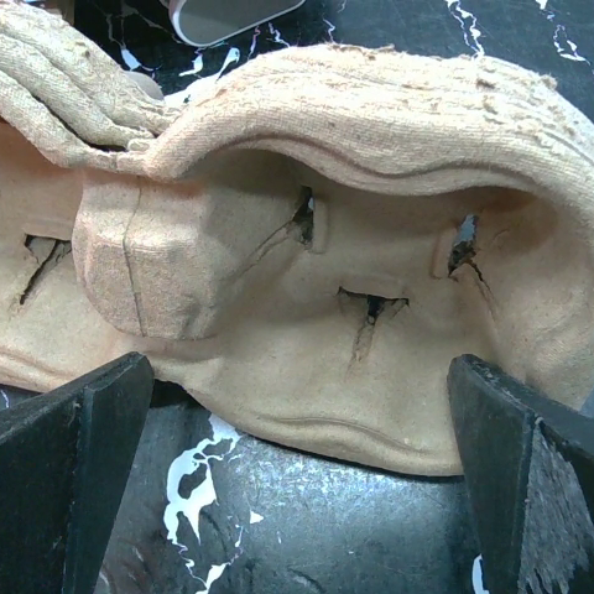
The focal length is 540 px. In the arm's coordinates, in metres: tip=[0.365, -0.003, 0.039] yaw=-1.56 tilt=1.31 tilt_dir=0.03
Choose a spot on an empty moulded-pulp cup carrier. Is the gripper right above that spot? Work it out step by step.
Empty moulded-pulp cup carrier: pixel (355, 272)
Where the gripper would land: (295, 366)
Gap right in the image ≈ 0.018 m
Gap up in the image ≈ 0.020 m
Image right, in the arm's axes = (cos(yaw), sin(yaw)) = (cos(-1.56), sin(-1.56)) = (0.011, -1.000)
Image up, in the arm's axes = (-sin(yaw), cos(yaw)) = (1.000, 0.011)
Move = gap right × image right + gap up × image up = 0.018 × (0.011, -1.000) + 0.020 × (1.000, 0.011) = (0.020, -0.018) m
Target = tip + move = (0.365, -0.003) + (0.020, -0.018) = (0.385, -0.021) m
Length of the move = √(0.020² + (-0.018)²) = 0.027 m
Lined up (within 0.02 m)? 0.027 ≥ 0.02, so no
